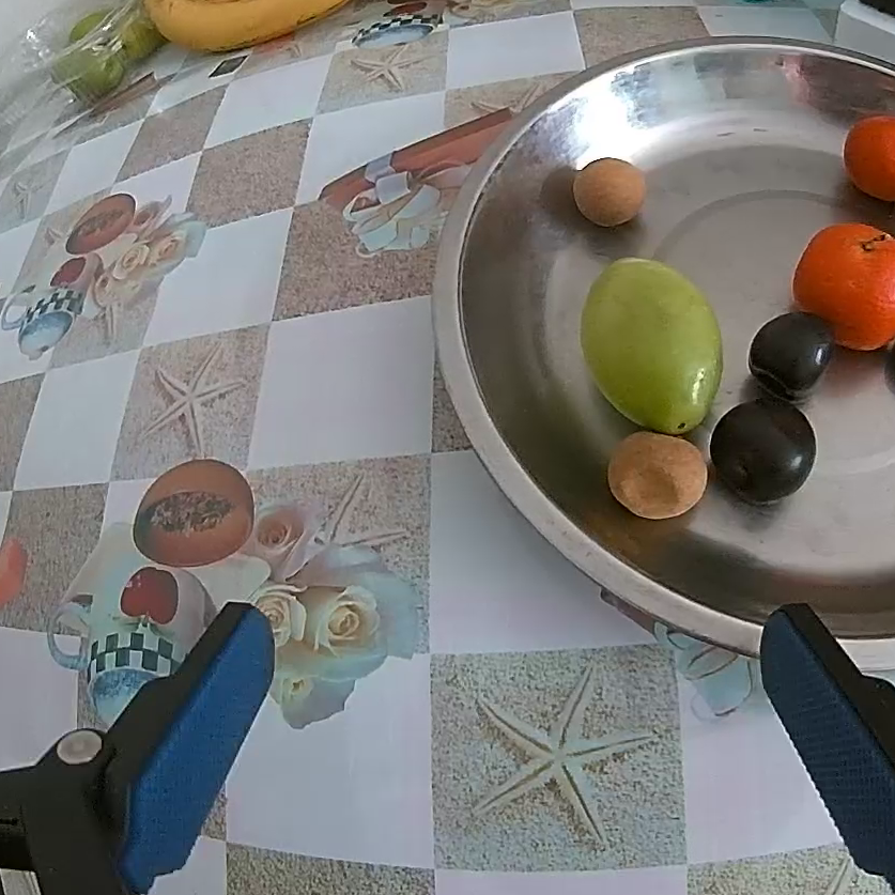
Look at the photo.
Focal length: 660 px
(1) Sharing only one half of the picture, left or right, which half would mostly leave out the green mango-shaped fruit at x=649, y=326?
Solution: left
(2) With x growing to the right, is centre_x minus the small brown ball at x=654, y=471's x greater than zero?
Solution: no
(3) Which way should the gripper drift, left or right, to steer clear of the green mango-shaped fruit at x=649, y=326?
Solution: left
